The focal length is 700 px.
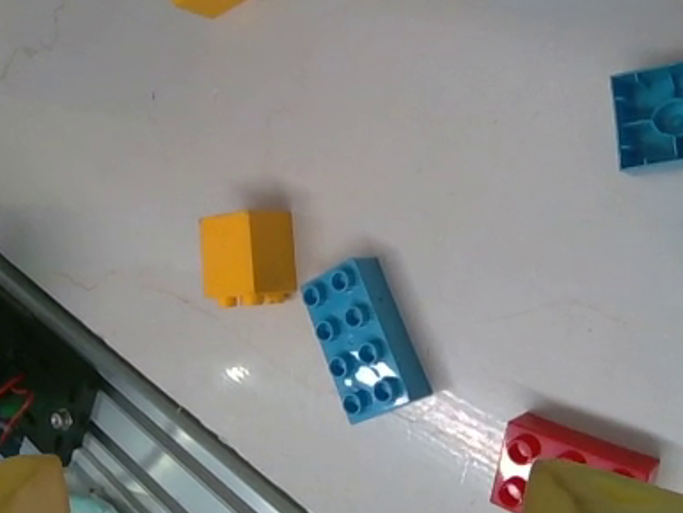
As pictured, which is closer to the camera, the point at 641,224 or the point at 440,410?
the point at 641,224

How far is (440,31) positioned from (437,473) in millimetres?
183

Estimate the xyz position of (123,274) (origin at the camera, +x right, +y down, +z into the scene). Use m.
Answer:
(-0.129, 0.011, 0.404)

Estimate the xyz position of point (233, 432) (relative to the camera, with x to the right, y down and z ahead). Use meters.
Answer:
(-0.056, 0.090, 0.355)

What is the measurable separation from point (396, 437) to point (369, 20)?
0.602 feet

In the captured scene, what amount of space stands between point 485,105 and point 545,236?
2.26 inches

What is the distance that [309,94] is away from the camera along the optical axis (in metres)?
0.329

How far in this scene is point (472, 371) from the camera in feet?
0.934

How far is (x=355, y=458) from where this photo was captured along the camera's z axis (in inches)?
12.38

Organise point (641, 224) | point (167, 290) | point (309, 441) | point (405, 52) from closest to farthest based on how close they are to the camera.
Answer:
point (641, 224) → point (405, 52) → point (309, 441) → point (167, 290)

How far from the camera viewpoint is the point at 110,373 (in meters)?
0.413

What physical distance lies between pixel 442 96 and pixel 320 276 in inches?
3.58

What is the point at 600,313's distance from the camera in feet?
0.845

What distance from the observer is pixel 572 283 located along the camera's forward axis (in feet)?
0.863

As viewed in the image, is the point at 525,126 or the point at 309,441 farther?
the point at 309,441

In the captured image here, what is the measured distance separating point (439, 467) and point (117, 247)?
0.746ft

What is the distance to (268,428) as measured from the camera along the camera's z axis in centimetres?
34.2

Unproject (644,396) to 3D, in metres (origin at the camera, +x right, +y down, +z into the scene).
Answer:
(0.104, 0.048, 0.250)

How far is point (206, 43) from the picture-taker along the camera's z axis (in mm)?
367

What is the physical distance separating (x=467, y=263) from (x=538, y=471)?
7.74 inches

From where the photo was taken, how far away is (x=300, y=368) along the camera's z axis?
33.2cm

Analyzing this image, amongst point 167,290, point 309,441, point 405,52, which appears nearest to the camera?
point 405,52

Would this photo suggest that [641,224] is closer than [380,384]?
Yes
